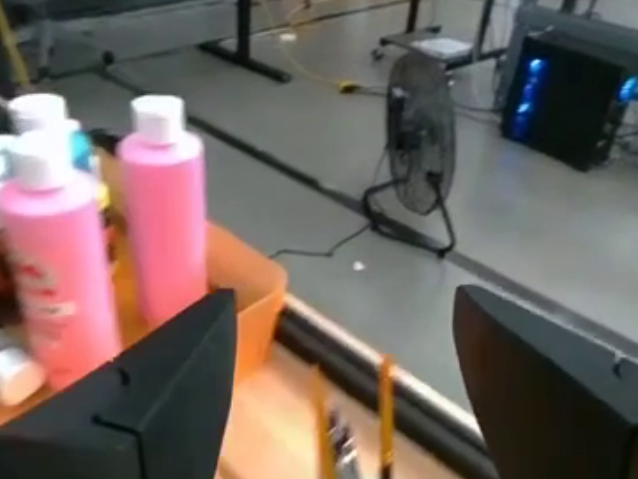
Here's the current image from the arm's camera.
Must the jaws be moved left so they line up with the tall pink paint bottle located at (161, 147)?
yes
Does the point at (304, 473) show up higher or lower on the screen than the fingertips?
lower
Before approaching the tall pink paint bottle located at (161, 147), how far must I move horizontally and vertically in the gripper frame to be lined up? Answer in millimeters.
left by 93mm and down by 29mm
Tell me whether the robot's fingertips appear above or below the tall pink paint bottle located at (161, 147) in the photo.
below
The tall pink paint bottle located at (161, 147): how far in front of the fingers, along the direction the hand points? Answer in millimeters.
232mm
